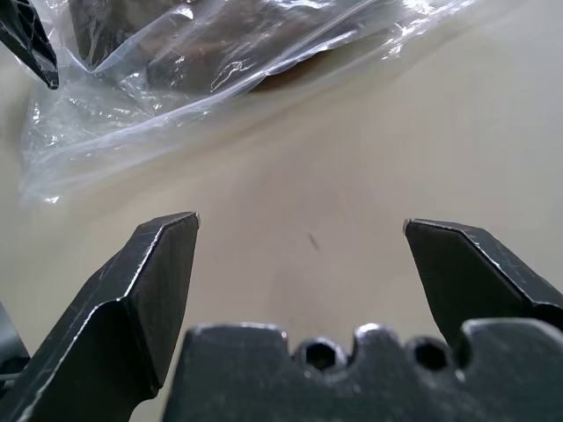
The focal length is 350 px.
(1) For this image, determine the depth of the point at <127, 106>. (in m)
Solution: approximately 0.202 m
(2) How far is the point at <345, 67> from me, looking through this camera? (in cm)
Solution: approximately 20.4 cm
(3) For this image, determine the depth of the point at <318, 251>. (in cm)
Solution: approximately 15.4 cm
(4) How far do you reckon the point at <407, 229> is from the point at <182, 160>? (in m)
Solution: approximately 0.133 m
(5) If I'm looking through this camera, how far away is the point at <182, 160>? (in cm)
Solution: approximately 19.3 cm
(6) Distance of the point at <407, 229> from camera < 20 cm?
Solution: yes
